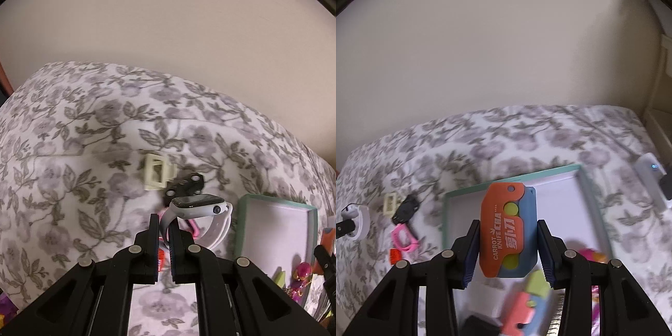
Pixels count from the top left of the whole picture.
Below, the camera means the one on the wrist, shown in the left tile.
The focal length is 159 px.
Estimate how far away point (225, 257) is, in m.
0.216
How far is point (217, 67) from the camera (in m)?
0.304
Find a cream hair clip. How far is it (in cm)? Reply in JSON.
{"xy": [158, 174], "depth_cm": 23.7}
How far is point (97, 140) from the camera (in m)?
0.276
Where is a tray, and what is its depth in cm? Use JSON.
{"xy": [277, 201], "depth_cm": 23.3}
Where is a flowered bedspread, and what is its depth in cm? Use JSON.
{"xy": [64, 145], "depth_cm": 26.9}
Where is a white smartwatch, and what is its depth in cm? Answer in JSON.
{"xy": [198, 207], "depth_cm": 10.1}
